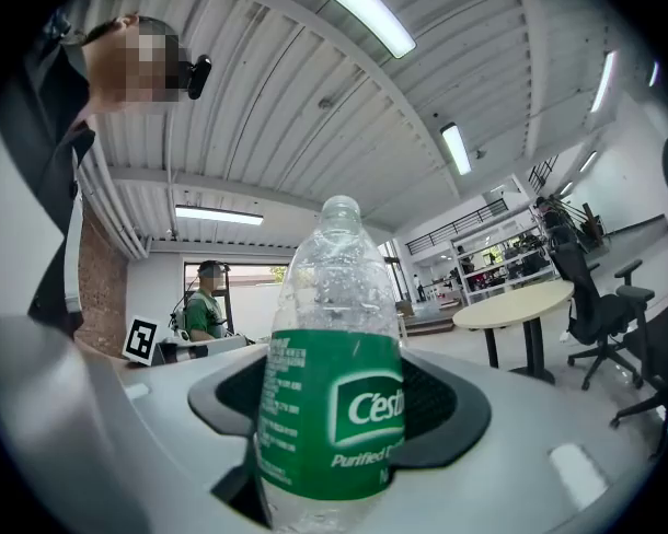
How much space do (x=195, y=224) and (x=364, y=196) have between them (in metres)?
3.015

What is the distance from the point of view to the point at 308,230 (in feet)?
11.744

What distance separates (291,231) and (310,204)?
3.450 feet

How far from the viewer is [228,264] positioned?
3442 mm

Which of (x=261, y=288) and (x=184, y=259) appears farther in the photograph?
(x=261, y=288)

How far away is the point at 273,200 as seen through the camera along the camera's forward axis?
2.130 metres

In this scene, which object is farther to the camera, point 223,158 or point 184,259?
point 184,259

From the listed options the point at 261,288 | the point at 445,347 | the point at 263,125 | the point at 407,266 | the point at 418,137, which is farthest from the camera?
the point at 407,266

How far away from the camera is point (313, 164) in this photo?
1.921 meters

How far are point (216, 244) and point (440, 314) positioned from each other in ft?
17.872

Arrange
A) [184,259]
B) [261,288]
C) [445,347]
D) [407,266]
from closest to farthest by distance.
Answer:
[445,347], [184,259], [261,288], [407,266]

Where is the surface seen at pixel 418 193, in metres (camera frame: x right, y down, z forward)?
(1.720, -1.510, 2.983)

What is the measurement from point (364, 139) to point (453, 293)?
462.2 cm

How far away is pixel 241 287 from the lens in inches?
138.09

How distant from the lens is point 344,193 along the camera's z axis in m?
2.617

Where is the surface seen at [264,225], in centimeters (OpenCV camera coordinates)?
(-133.0, -78.7, 298.8)

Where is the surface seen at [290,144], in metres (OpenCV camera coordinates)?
(-0.484, -1.355, 1.569)

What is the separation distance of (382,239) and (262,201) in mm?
3476

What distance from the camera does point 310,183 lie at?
223.6cm

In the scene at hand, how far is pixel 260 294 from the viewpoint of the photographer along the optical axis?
3.747 m

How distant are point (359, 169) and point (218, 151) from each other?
1.795m

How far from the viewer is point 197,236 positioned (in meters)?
2.656

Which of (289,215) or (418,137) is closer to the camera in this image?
(418,137)
